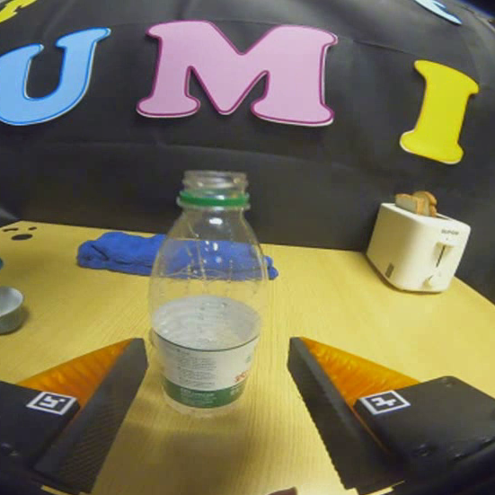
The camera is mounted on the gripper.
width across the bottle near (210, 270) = 6.7cm.
